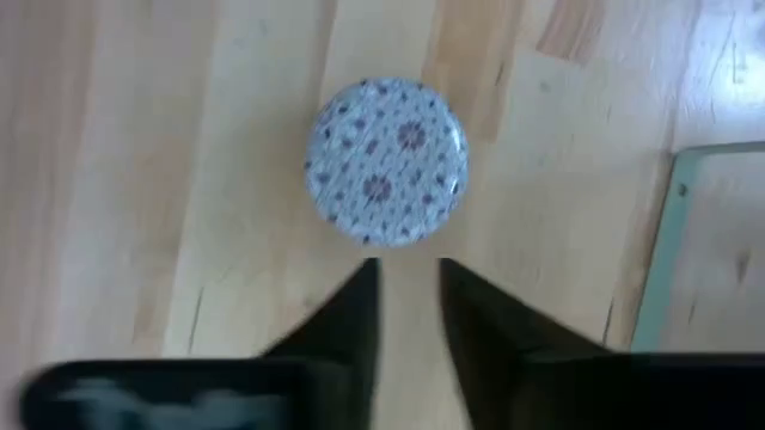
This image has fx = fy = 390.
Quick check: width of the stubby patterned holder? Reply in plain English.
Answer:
A grasp on the stubby patterned holder requires a jaw opening of about 50mm.
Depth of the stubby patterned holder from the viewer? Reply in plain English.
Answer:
The photo places the stubby patterned holder at a depth of 118mm.
